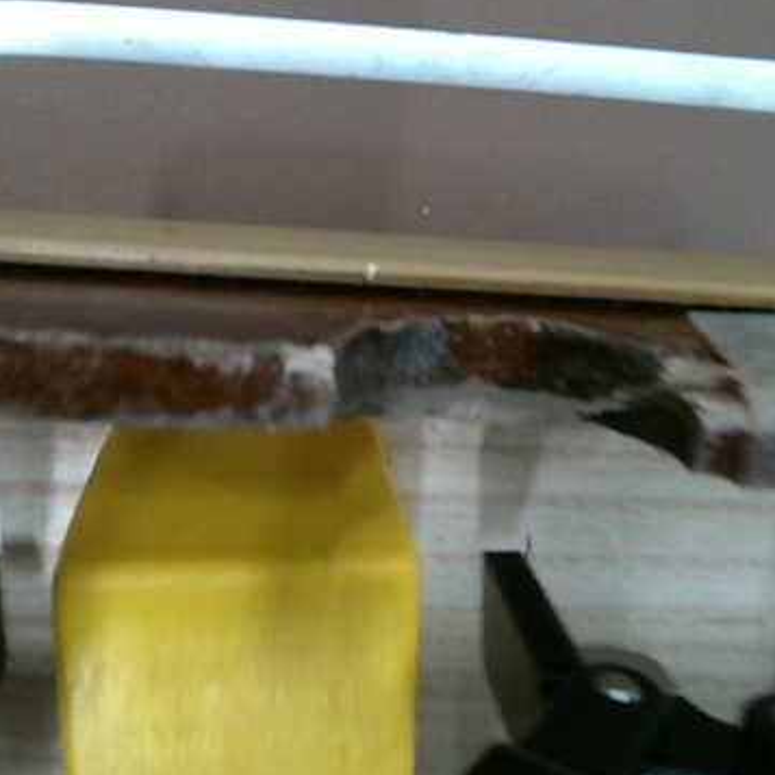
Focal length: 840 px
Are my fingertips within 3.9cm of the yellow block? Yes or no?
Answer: No.
